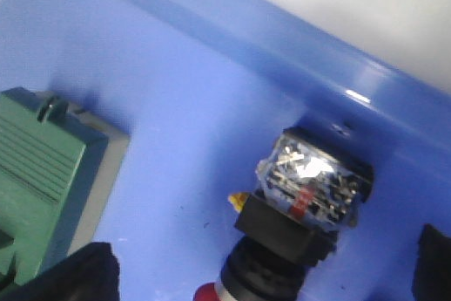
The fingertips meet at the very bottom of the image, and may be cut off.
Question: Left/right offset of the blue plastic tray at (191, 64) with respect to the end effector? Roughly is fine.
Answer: 26 mm to the left, approximately.

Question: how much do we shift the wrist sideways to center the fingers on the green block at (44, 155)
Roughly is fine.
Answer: Best guess: 74 mm to the left.

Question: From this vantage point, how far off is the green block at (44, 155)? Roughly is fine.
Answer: The camera is 147 mm from the green block at (44, 155).

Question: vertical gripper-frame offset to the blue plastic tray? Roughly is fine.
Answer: Target offset 53 mm up.

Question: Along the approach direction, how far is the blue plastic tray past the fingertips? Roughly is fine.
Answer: 66 mm from the fingertips.

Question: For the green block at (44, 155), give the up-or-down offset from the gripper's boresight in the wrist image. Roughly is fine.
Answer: 25 mm up in the wrist view.

